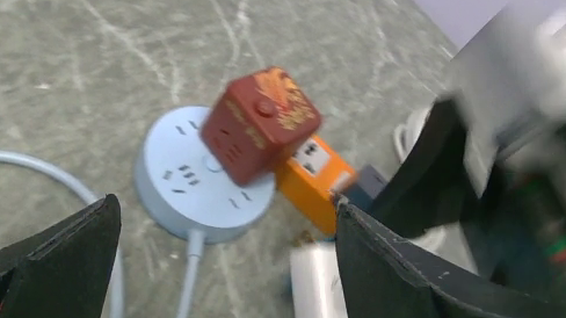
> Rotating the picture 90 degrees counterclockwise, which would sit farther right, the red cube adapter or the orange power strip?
The orange power strip
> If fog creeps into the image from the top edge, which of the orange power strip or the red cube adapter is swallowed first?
The red cube adapter
